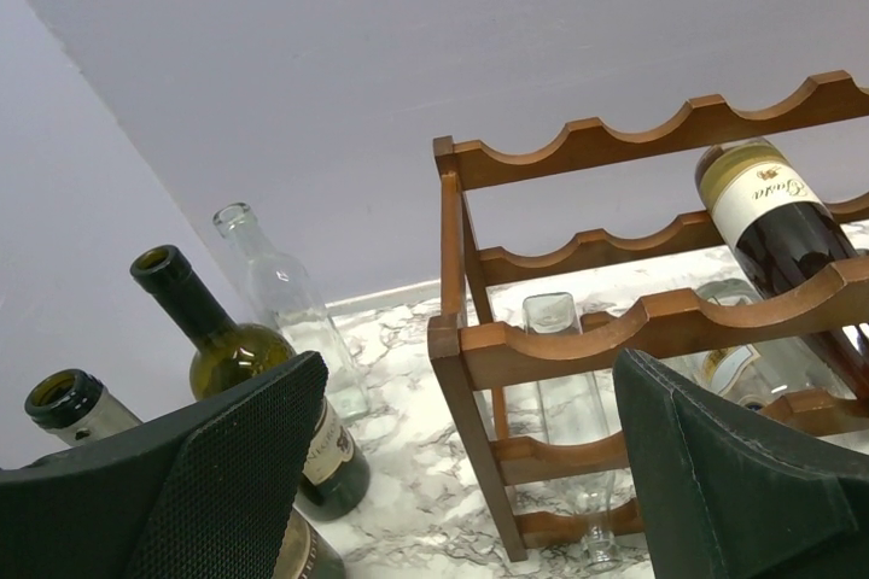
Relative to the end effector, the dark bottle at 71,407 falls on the left.
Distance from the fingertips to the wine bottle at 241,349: 0.26 metres.
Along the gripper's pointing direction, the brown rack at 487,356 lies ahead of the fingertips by 0.06 metres.
